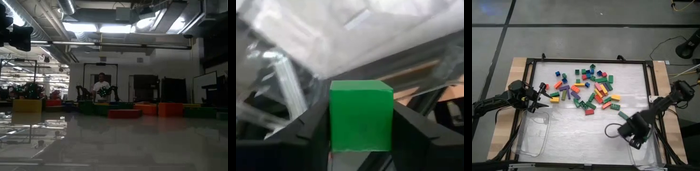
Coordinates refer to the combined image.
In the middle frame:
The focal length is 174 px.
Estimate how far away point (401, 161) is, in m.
0.083
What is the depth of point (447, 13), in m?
0.204
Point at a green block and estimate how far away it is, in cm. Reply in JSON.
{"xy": [361, 115], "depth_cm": 8.1}
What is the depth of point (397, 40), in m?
0.241
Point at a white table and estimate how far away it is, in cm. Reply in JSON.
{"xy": [385, 9], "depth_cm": 20.4}
